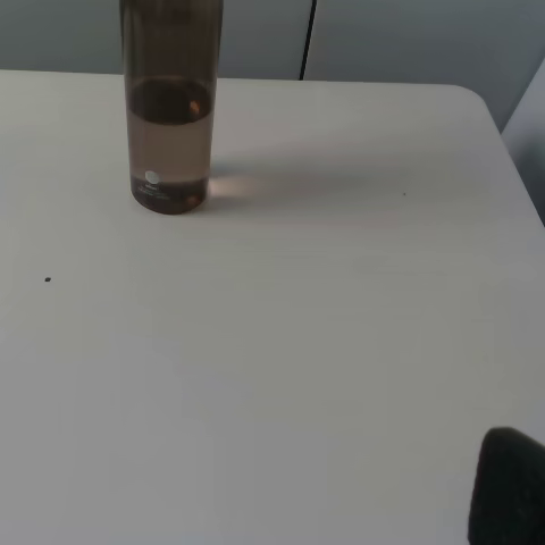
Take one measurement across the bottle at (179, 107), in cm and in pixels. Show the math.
Actual size ≈ 5.9 cm
Edge pixels: (126, 107), (212, 107)
Apparent size = 212 − 126 = 86 px
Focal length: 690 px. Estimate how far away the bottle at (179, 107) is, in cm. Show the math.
Distance from the camera = focal length × actual size ÷ apparent size = 690 × 5.9 ÷ 86 = 47.3 cm
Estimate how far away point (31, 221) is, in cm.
52.2
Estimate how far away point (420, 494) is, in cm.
36.3
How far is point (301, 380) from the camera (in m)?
0.416
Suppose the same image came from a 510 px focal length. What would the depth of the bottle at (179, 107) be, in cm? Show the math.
Distance from the camera = focal length × actual size ÷ apparent size = 510 × 5.9 ÷ 86 = 35.0 cm
